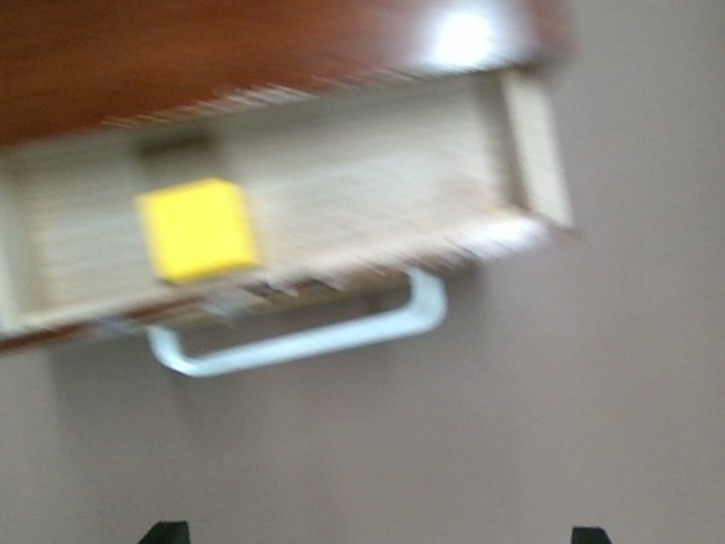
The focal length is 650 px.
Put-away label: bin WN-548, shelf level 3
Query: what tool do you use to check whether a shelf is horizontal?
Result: a spirit level
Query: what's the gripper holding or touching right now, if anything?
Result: nothing
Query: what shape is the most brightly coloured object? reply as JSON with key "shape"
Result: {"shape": "block"}
Query: Tell me the distance from the camera to the U-shaped handle at (308, 342). Report lengths in cm. Reply in plain English.
Result: It's 39.9 cm away.
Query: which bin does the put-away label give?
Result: The label gives bin WN-548.
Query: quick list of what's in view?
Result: open wooden drawer, yellow block, pale handle, dark gripper tips
Query: What's the 3D distance the block at (200, 230) to the U-shaped handle at (308, 342)? Report lengths in cm. Reply in plain English.
Result: My estimate is 9.1 cm.
Query: Estimate the distance from the camera to the spot at pixel (347, 186). Report lengths in cm. Reply in plain English.
Result: Looks like 42.4 cm.
